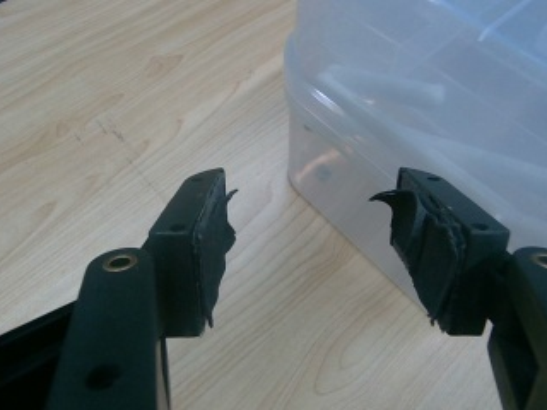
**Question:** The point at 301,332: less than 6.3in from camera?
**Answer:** no

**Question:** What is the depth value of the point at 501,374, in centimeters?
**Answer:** approximately 6.9cm

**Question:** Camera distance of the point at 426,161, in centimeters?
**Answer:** approximately 15.9cm

